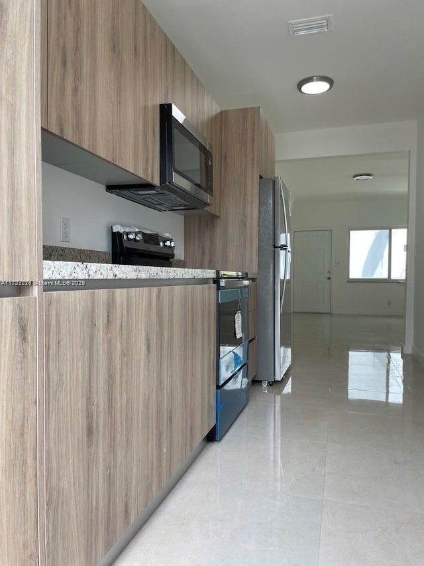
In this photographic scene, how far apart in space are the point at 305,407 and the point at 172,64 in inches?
91.8

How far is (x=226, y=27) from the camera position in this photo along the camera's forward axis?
296 centimetres

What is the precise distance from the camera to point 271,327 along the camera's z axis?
11.3ft

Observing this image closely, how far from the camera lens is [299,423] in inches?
102

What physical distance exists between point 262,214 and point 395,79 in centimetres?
183

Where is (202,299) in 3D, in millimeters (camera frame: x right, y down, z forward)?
(-47, 81, 2014)

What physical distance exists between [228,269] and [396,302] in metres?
7.45

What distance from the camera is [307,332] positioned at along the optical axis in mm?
6812

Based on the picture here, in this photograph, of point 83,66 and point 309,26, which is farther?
point 309,26

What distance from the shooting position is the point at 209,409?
7.03ft

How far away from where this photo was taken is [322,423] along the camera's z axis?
2580 millimetres

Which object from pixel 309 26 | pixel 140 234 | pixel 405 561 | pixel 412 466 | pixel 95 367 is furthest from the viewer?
pixel 309 26

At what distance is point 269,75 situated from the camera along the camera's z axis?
371 cm

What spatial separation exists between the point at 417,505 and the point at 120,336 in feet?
4.51

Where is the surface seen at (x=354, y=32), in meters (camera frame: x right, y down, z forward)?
(1.04, -1.82, 3.02)

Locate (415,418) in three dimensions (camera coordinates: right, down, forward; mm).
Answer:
(1313, 874, 2672)

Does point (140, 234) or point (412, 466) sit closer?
point (412, 466)

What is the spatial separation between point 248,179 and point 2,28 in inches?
105

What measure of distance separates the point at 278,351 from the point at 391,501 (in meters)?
1.78

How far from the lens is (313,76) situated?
146 inches

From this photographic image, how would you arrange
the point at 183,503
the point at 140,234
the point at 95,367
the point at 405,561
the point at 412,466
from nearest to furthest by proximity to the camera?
the point at 95,367, the point at 405,561, the point at 183,503, the point at 412,466, the point at 140,234

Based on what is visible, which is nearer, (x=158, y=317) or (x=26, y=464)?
(x=26, y=464)

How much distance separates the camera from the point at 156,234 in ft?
8.55
